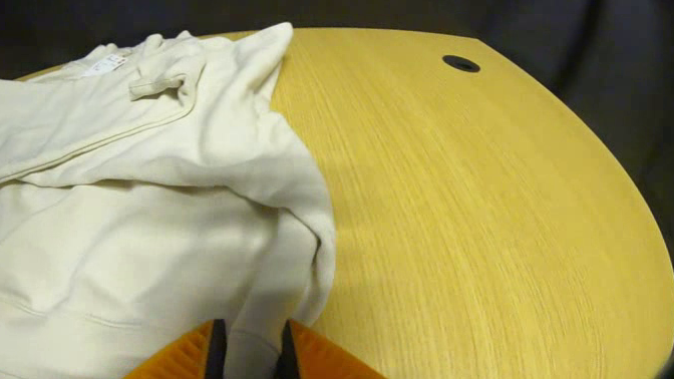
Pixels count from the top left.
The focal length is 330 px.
farther from camera: the point at (x=95, y=355) or the point at (x=458, y=55)? Reply in plain English.
Of the point at (x=95, y=355) and the point at (x=458, y=55), the one sitting further away is the point at (x=458, y=55).
Depth estimate for the point at (x=294, y=67), please. Give it in millimeters. Reply in plain English.
From where the picture was taken, the point at (x=294, y=67) is about 356 millimeters away.
In this picture, how far from the camera is the point at (x=103, y=176)? Give it in millimeters. Reply in plain English.
The point at (x=103, y=176) appears at a camera distance of 187 millimeters.
Checking: how far is the point at (x=326, y=89) from my camera right now? Give it in millimeters. Reply in plain English.
From where the picture was taken, the point at (x=326, y=89) is about 324 millimeters away.
Straight-line distance, the point at (x=95, y=355) to the point at (x=110, y=68)? Give it in millimeters. Reply in plain English.
As the crow flies, the point at (x=95, y=355) to the point at (x=110, y=68) is 417 millimeters.
